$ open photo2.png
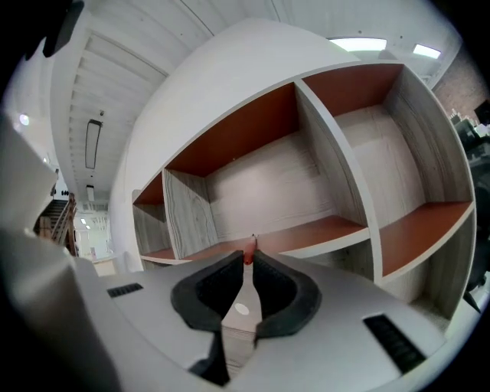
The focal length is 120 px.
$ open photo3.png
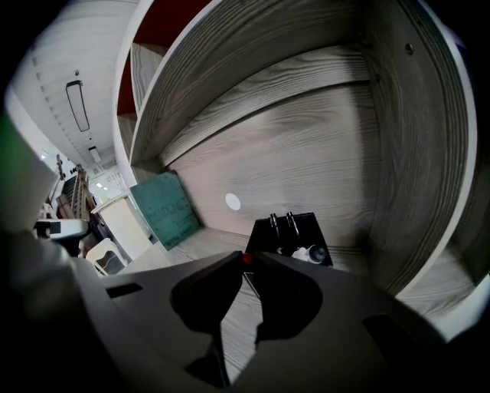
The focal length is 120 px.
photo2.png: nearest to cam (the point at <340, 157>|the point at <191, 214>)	the point at <340, 157>
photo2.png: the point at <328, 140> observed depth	11.7 cm
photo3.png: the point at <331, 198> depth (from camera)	16.7 cm
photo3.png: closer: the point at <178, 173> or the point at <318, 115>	the point at <318, 115>
